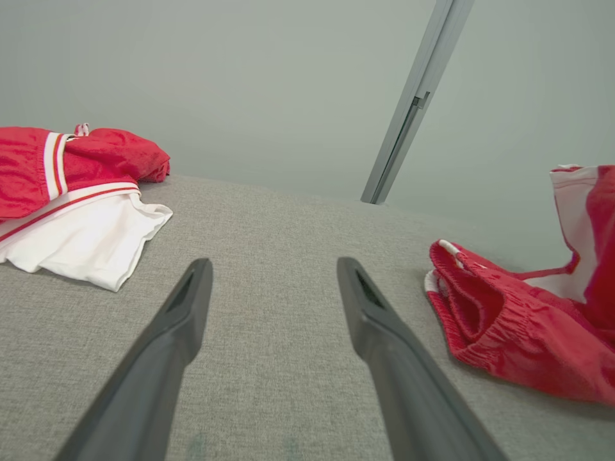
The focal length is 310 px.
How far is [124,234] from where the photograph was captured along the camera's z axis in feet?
0.82

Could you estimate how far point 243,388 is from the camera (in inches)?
6.92

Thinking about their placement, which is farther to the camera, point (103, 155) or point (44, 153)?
point (103, 155)

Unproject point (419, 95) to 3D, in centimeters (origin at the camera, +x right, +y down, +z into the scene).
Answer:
(23.1, -27.9, 68.2)

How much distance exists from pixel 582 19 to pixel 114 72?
2.954ft

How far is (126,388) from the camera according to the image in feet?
0.19

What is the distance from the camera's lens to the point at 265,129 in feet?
2.18

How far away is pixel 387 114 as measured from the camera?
685 mm

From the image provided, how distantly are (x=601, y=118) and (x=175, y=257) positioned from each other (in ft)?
3.14

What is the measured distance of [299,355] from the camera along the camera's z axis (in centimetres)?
20.3

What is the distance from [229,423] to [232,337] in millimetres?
54

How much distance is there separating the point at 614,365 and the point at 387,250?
18.9cm

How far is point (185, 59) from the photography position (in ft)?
1.90

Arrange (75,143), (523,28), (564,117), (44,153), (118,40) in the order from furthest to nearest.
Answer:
1. (564,117)
2. (523,28)
3. (118,40)
4. (75,143)
5. (44,153)

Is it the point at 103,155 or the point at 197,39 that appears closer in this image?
the point at 103,155

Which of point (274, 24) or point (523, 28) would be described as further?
point (523, 28)

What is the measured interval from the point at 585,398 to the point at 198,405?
0.813 feet

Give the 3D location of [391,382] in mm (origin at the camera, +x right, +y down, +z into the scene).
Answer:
(18, 32, 66)

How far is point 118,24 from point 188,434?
26.07 inches

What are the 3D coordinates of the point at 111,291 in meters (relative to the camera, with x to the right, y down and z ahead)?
(-0.138, 0.043, 0.208)

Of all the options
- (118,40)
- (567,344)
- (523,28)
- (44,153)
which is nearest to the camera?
(567,344)

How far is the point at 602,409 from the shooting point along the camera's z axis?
0.23 m

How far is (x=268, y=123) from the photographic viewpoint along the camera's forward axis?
0.66 m
